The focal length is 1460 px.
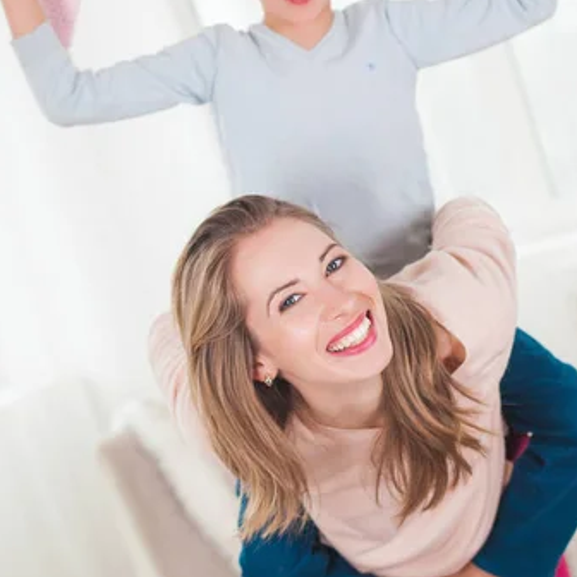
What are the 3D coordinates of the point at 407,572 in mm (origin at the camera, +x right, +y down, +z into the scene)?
(132, 313, 1607)

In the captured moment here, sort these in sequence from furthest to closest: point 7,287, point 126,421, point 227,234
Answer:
point 7,287
point 126,421
point 227,234

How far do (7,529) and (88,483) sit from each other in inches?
13.4

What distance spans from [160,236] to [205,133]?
265mm

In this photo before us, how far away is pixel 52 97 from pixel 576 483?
0.71 meters

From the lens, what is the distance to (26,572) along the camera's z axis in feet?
9.85

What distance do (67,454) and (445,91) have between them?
1168 mm

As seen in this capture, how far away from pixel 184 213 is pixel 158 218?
0.06 meters

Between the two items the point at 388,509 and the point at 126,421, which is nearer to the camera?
the point at 388,509

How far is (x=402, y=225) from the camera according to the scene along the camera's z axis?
165 centimetres

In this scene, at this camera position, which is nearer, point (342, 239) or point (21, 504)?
point (342, 239)

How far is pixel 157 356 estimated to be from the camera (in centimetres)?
160

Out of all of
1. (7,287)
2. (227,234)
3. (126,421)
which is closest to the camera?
(227,234)

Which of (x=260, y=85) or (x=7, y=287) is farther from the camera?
(x=7, y=287)

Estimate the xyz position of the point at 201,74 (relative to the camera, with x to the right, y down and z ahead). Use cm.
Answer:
(-10, -24, 166)

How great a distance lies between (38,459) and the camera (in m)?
3.14

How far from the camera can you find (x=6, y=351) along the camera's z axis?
3265 millimetres

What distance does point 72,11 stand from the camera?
1.73 meters

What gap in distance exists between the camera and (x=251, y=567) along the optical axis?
156 cm

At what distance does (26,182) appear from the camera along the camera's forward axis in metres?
3.31

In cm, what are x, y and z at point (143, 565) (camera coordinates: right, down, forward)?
(-24, 47, 247)

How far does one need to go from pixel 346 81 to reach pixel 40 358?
1833mm

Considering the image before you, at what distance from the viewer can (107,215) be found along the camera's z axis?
3.43 metres
